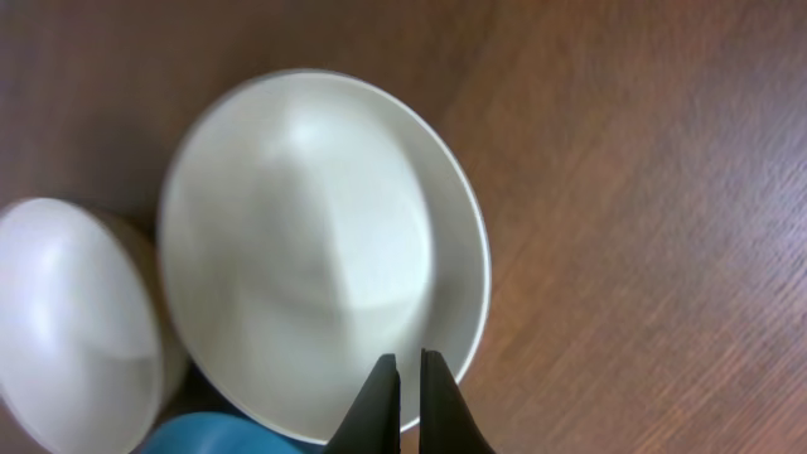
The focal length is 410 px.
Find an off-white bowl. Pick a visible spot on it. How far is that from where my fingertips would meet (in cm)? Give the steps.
Where the fingertips would meet: at (399, 375), depth ~ 9.5 cm
Off-white bowl: at (323, 240), depth ~ 26.8 cm
Forward = object depth - fingertip depth = 26.8 - 9.5 = 17.3 cm
Right of the fingertips ~ -5.0 cm
Down from the fingertips ~ -2.5 cm
Total distance = sqrt(forward**2 + right**2 + down**2) = sqrt(17.3**2 + (-5.0)**2 + (-2.5)**2) = 18.2 cm
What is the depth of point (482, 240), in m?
0.23
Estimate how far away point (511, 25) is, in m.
0.22
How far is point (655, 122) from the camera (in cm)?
19.9
